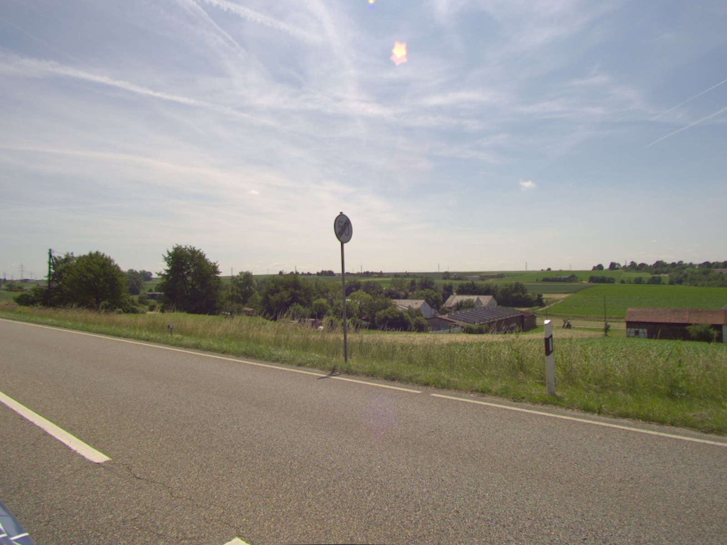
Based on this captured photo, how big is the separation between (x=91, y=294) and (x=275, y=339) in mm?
55665

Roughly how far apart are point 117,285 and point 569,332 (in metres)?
62.7

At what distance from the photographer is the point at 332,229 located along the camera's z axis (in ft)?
29.4

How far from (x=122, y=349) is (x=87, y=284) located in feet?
180

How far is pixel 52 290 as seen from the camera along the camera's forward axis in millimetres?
67340

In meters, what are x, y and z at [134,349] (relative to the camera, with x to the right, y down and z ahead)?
(-5.79, 1.89, 11.18)

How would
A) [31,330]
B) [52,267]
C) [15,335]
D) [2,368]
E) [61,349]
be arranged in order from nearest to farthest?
[2,368]
[61,349]
[15,335]
[31,330]
[52,267]

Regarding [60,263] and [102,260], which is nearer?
[102,260]

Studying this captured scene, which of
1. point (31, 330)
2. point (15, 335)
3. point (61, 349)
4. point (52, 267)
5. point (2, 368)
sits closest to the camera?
point (2, 368)

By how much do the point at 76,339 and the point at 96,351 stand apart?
342 centimetres

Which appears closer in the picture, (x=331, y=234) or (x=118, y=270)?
(x=331, y=234)

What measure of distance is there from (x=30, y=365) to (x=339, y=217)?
6.59 metres

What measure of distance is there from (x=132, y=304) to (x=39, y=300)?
13.2 m

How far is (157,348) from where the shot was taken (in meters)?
11.4

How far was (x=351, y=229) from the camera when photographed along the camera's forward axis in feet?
31.6

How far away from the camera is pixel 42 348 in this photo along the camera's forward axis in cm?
1096

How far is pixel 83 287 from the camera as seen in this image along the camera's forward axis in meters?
56.5

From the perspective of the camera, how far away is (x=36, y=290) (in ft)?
221

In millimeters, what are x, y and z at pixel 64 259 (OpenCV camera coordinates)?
(-47619, -1996, 70009)

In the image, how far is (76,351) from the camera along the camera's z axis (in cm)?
1046

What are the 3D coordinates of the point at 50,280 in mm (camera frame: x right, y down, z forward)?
(-48547, 1169, 68127)

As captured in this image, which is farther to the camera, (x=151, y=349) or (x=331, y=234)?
(x=151, y=349)

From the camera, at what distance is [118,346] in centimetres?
1169
